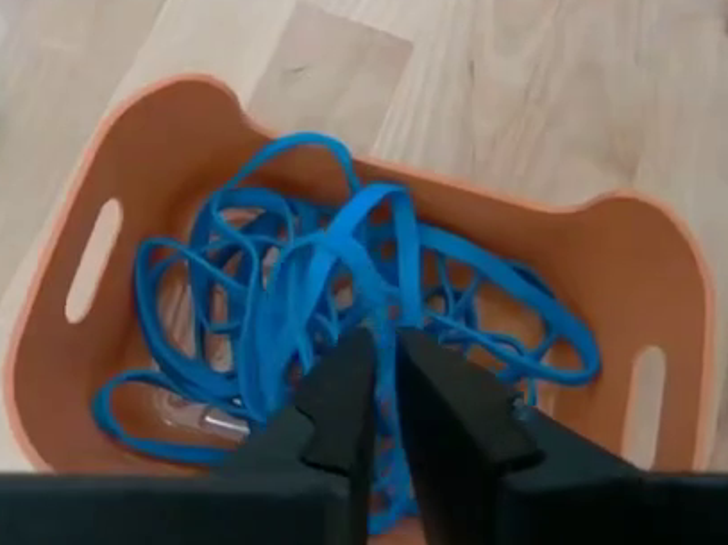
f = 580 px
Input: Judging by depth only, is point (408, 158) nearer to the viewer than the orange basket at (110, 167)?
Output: no
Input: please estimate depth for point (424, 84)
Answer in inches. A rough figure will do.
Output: 8 in.
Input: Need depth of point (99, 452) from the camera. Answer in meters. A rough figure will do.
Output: About 0.13 m.
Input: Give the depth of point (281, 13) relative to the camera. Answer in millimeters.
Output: 217 mm.
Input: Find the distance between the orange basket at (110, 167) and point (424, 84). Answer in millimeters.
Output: Estimated: 122 mm.
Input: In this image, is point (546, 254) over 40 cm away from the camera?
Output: no
